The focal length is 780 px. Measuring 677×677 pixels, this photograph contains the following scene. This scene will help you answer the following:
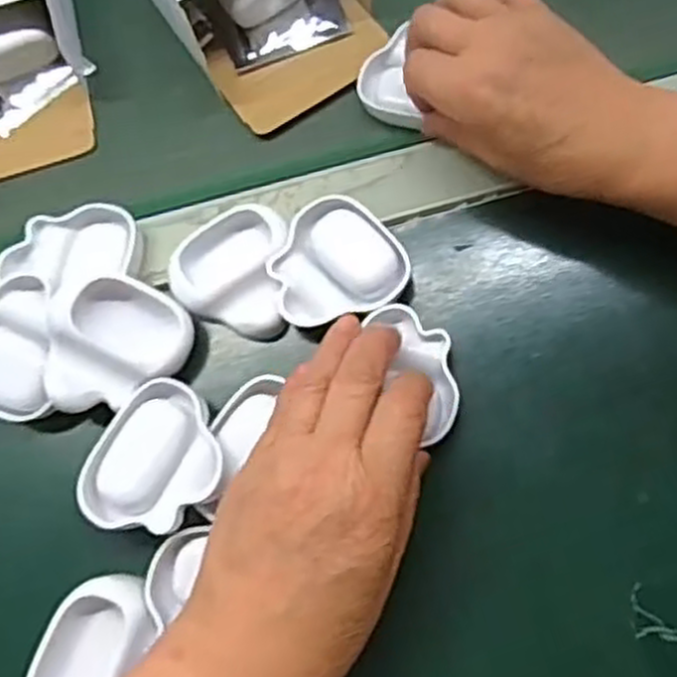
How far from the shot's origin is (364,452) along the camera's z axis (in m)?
0.307

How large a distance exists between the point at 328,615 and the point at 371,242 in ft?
0.551

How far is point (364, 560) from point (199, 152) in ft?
0.793

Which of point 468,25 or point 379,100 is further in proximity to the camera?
point 379,100

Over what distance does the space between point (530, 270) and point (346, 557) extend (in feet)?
0.540

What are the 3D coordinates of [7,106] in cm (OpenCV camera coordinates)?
(-17.7, -12.9, 45.3)

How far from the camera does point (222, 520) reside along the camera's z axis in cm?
32.4

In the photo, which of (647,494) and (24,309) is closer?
(647,494)

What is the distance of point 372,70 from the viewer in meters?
0.409

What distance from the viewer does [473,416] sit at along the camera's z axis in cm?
36.8

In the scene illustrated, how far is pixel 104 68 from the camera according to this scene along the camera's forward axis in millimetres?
457

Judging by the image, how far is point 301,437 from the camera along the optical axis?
0.316 metres

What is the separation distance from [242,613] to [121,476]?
10.3 cm

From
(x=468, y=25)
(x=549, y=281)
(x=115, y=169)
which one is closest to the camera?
(x=468, y=25)

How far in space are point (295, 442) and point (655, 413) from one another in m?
0.167

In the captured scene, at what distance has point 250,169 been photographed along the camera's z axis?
1.396 feet

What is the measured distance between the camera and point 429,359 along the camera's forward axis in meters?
0.364

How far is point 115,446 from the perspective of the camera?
0.384 meters

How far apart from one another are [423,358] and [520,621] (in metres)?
0.120

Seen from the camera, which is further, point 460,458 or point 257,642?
point 460,458

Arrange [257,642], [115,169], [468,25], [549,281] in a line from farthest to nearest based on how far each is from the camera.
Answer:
[115,169], [549,281], [468,25], [257,642]

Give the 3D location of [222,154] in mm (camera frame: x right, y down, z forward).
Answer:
(-61, -101, 432)

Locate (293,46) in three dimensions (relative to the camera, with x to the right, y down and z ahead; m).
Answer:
(-0.025, -0.165, 0.434)
